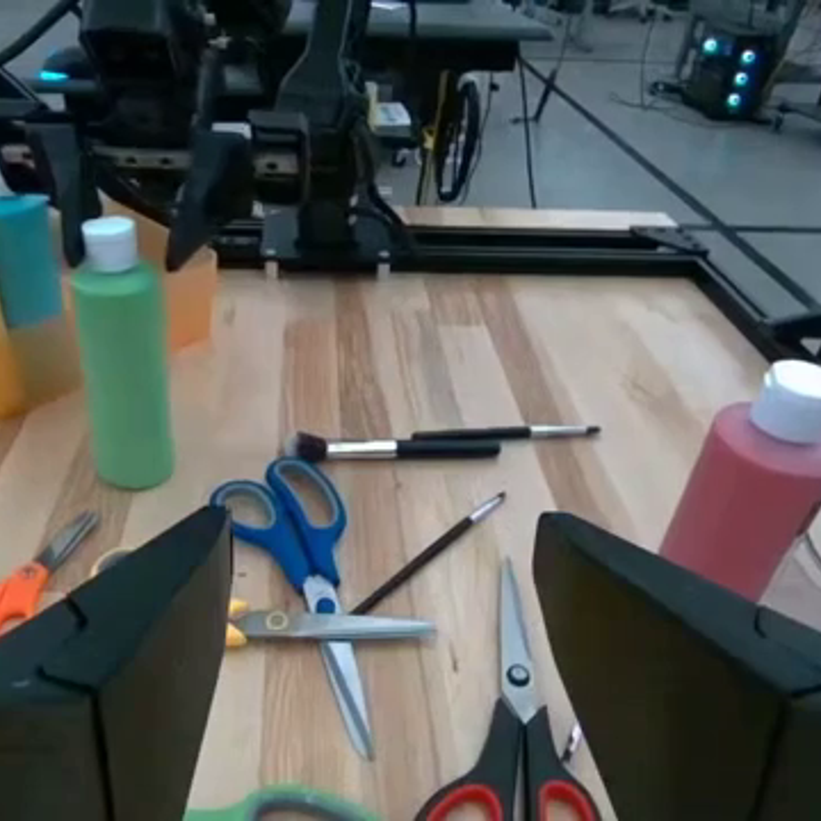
> If the gripper moves 10 centimeters forward, will its fingertips undershoot the white cap at <801, 397>? (yes/no)
yes
> Which horizontal direction in the frame leads the pink bottle at <769, 464> to the teal bottle at <10, 213>?
left
> Determine whether the white cap at <801, 397> lies to the right or left of the gripper in image coordinates.
right
> Down or up in the picture: which way must the teal bottle at <10, 213> go to end up at the pink bottle at <769, 464>?
down
> For reaching the white cap at <801, 397>, does the teal bottle at <10, 213> go up or down in the picture?
down
> Is the teal bottle at <10, 213> farther from the camera or closer to it than the pink bottle at <769, 464>?
farther
